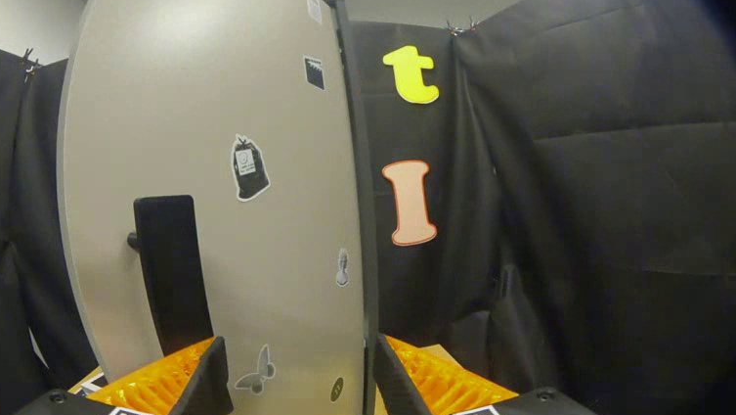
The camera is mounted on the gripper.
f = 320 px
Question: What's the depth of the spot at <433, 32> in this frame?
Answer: 101.1 centimeters

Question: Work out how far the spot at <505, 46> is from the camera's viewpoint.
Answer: 81.3 centimeters

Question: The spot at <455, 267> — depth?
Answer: 101.4 centimeters

